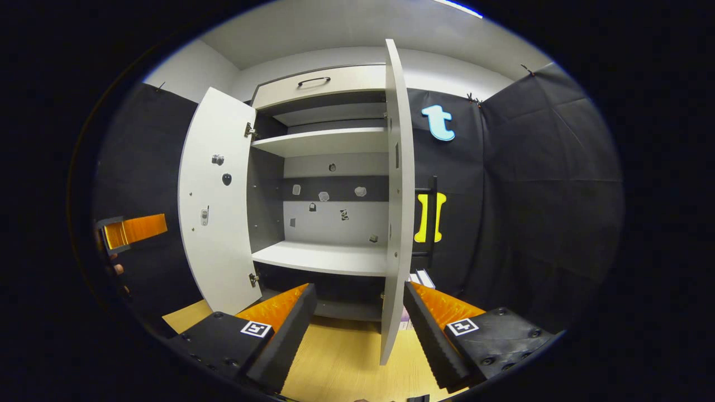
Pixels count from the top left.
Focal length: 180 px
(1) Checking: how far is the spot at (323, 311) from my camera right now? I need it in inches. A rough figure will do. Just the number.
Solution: 20
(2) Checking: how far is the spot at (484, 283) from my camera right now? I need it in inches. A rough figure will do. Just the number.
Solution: 29
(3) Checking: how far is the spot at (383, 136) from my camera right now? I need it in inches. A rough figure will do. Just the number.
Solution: 21
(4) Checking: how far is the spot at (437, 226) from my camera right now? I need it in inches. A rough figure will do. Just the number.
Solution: 35
